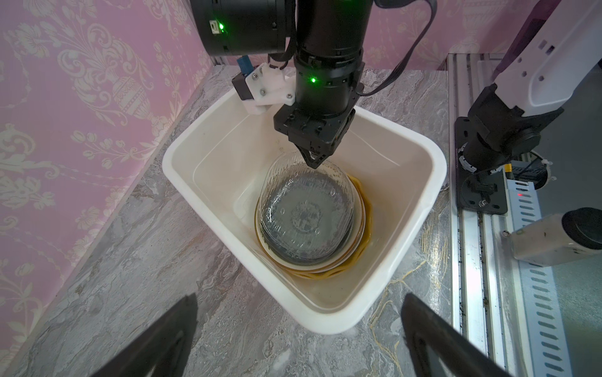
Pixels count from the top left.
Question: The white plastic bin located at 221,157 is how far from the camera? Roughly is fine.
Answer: 15in

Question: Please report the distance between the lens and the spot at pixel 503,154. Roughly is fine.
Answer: 13in

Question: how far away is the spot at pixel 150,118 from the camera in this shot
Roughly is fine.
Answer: 23in

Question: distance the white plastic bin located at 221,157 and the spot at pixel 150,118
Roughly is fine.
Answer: 14in

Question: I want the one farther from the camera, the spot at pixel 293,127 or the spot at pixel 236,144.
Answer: the spot at pixel 236,144

